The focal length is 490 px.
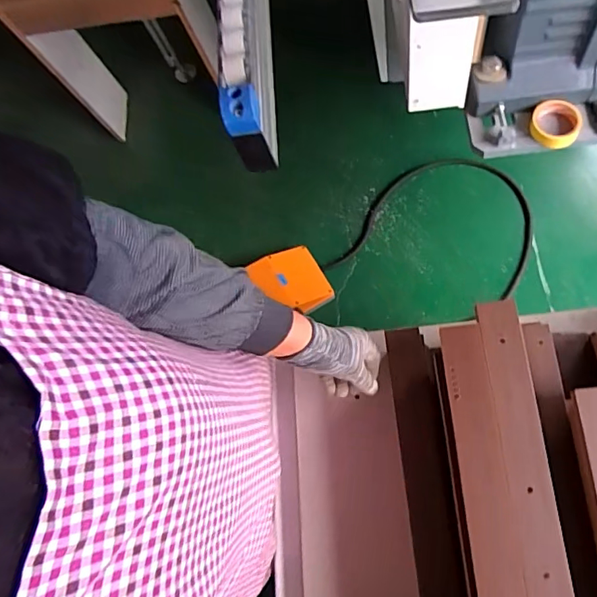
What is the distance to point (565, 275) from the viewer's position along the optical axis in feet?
4.497

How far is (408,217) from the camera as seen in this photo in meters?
1.499

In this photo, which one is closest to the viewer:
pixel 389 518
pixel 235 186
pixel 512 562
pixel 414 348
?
pixel 512 562

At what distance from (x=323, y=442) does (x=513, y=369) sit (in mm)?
333

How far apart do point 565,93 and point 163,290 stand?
32.56 inches

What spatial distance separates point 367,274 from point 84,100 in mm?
1022

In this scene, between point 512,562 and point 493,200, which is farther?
point 493,200

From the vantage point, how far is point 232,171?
5.692 ft

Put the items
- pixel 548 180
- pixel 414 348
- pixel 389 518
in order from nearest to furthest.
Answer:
pixel 414 348 → pixel 389 518 → pixel 548 180

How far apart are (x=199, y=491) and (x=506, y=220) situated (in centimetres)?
136.8

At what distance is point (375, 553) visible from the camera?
0.772m

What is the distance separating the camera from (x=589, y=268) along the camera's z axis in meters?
1.360

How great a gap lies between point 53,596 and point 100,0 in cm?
137.1

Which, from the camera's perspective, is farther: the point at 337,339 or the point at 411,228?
the point at 411,228

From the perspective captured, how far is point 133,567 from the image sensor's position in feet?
0.877

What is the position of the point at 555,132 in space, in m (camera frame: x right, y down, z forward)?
(0.503, -0.323, 0.891)

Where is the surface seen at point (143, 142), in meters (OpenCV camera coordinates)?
(-0.513, -0.540, 1.822)

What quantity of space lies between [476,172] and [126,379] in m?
1.427

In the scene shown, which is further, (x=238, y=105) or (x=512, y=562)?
(x=238, y=105)

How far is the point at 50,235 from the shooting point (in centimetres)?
33.2

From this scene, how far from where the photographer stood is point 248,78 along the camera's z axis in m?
0.599

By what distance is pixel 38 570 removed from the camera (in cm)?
22.9

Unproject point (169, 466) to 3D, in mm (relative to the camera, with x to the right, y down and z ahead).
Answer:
(-66, 91, 284)
